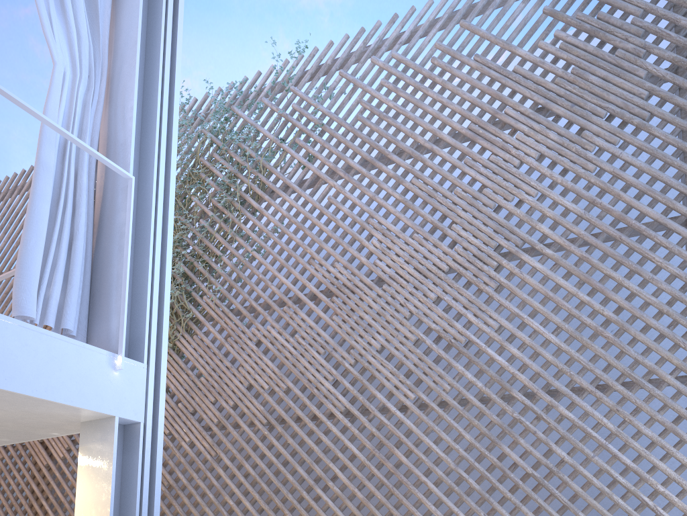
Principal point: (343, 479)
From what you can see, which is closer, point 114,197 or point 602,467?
point 114,197

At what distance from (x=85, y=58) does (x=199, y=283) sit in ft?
7.28

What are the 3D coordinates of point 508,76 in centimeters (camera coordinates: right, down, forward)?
(89, -219, 299)

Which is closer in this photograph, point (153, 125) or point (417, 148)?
point (153, 125)

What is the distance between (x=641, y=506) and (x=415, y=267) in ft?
5.64

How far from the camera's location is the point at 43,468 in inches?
165

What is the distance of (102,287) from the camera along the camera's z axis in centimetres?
153

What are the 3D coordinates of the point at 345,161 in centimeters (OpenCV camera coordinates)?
(1, -194, 337)

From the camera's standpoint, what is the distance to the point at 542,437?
270cm

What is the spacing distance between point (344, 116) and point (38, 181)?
2698 mm

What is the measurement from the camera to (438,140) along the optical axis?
3.24 metres

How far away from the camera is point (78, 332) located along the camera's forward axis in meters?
1.51

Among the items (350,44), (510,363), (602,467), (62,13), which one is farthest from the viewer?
(350,44)

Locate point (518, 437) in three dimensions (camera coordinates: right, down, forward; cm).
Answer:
(87, -22, 275)

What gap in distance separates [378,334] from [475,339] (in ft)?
1.83

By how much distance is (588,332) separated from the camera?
371 centimetres

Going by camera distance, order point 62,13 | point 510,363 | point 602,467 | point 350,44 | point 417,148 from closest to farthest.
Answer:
point 62,13 < point 602,467 < point 510,363 < point 417,148 < point 350,44

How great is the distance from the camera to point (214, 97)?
397 centimetres

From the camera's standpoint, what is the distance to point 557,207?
3.90 m

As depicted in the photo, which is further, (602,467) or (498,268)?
(498,268)

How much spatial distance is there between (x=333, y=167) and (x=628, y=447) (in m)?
2.40

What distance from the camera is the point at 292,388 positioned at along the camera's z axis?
3335mm

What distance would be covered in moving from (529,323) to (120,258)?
79.7 inches
